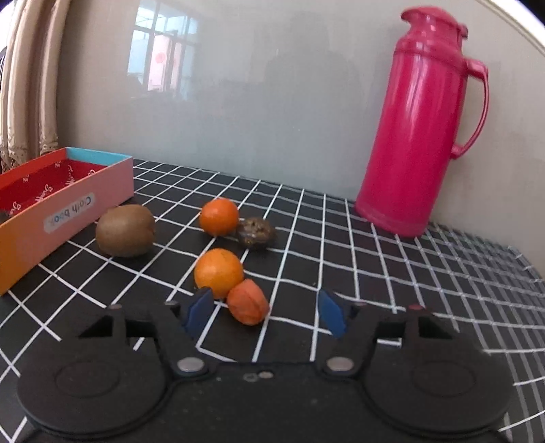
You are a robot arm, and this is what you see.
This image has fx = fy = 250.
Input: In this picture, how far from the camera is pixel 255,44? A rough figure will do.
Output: 37 cm
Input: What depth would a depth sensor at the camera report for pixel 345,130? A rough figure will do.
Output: 42 cm
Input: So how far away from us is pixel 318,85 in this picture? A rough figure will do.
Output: 39 cm
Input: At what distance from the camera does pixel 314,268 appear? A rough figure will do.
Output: 26 cm
